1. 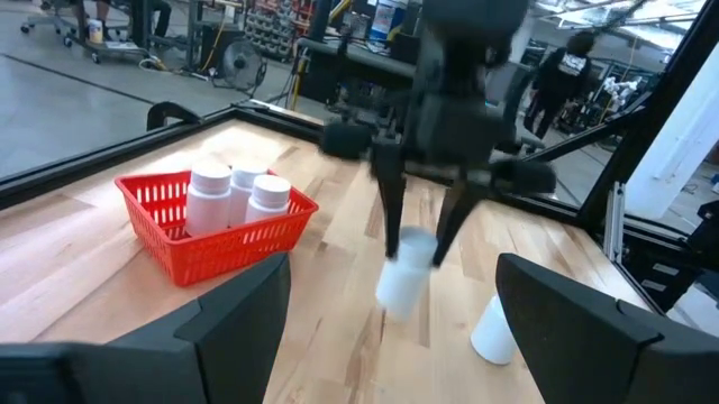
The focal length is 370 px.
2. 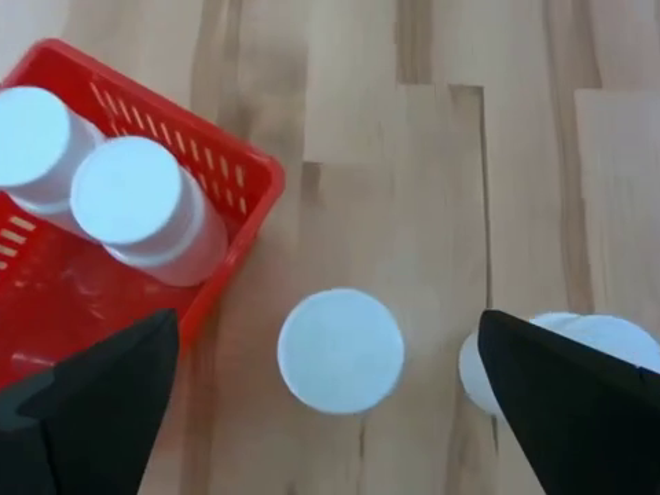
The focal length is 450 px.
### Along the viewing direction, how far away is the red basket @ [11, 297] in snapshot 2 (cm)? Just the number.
19.4

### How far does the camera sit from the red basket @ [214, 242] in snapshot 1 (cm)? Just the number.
29.6

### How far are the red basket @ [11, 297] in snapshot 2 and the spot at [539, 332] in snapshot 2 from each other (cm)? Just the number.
21.6

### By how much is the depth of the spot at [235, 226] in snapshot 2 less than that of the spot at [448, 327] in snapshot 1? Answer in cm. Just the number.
14.5

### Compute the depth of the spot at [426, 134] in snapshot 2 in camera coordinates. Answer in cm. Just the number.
22.1

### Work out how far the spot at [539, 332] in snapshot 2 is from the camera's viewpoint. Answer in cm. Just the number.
9.4

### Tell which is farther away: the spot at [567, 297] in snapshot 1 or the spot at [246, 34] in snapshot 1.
spot at [246, 34] in snapshot 1

